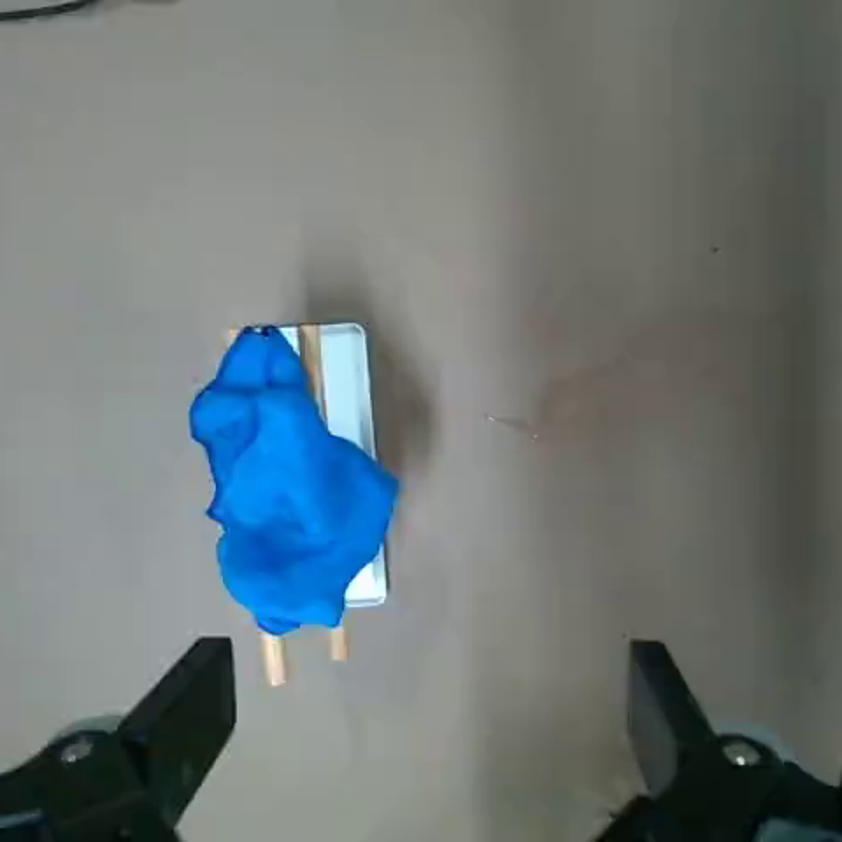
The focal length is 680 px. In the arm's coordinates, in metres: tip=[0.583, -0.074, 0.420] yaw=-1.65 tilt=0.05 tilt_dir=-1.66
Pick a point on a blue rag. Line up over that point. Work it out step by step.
Blue rag: pixel (297, 488)
Spot straight below the gripper: (445, 427)
Gap right in the picture ≈ -0.089 m
Gap up in the picture ≈ -0.017 m
Picture right, in the arm's axes = (cos(yaw), sin(yaw)) = (cos(-1.65), sin(-1.65)) = (-0.079, -0.997)
Picture up, in the arm's axes = (-sin(yaw), cos(yaw)) = (0.997, -0.079)
Move = gap right × picture right + gap up × picture up = -0.089 × (-0.079, -0.997) + (-0.017) × (0.997, -0.079) = (-0.010, 0.090) m
Target = tip + move = (0.583, -0.074) + (-0.010, 0.090) = (0.573, 0.016) m
Distance to move = √((-0.010)² + 0.090²) = 0.091 m
Lined up already (within 0.02 m)? 0.091 ≥ 0.02, so no
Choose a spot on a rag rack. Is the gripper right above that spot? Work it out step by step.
Rag rack: pixel (356, 406)
Spot straight below the gripper: (445, 427)
Gap right in the picture ≈ -0.072 m
Gap up in the picture ≈ 0.019 m
Picture right, in the arm's axes = (cos(yaw), sin(yaw)) = (cos(-1.65), sin(-1.65)) = (-0.079, -0.997)
Picture up, in the arm's axes = (-sin(yaw), cos(yaw)) = (0.997, -0.079)
Move = gap right × picture right + gap up × picture up = -0.072 × (-0.079, -0.997) + 0.019 × (0.997, -0.079) = (0.025, 0.070) m
Target = tip + move = (0.583, -0.074) + (0.025, 0.070) = (0.608, -0.004) m
Distance to move = √(0.025² + 0.070²) = 0.074 m
Lined up (within 0.02 m)? 0.074 ≥ 0.02, so no
